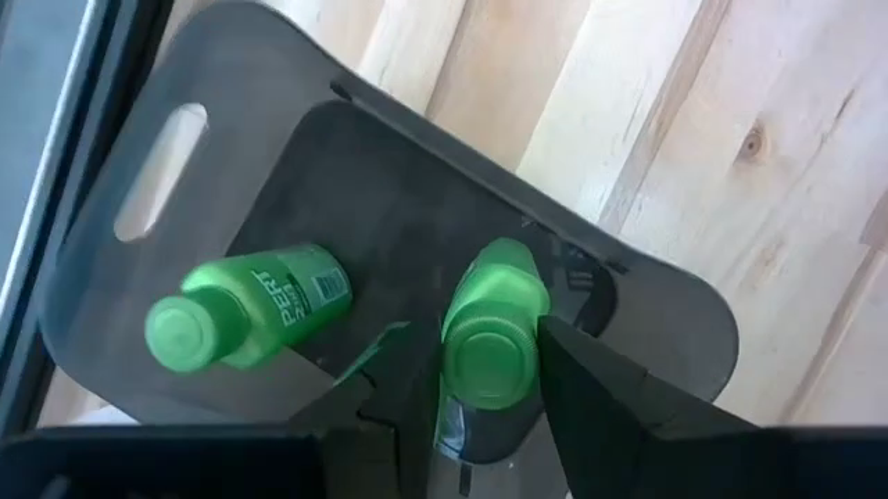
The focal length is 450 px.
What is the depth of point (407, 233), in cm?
21.6
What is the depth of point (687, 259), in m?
0.208
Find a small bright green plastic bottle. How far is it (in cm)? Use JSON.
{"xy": [250, 308], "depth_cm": 13.9}
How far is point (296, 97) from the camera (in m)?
0.190
